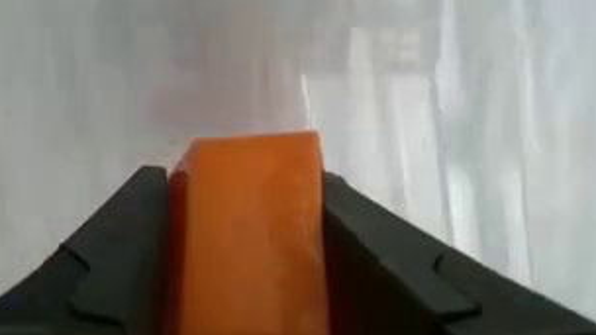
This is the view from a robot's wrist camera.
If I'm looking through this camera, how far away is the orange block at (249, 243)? around 3.7 inches
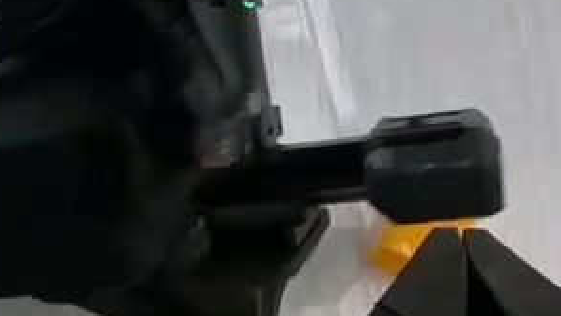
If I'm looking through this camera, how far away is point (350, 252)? around 10.2 inches
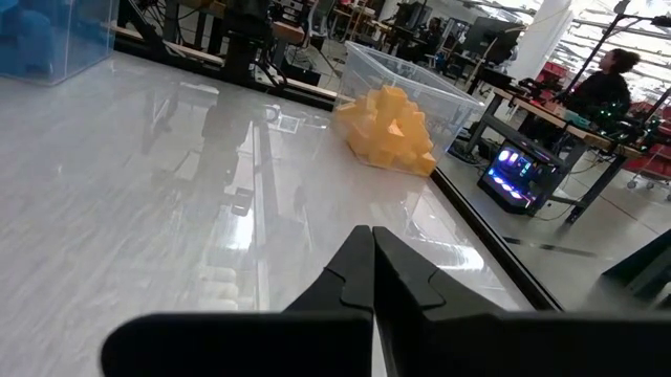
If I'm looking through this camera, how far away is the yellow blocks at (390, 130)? around 20.9 inches
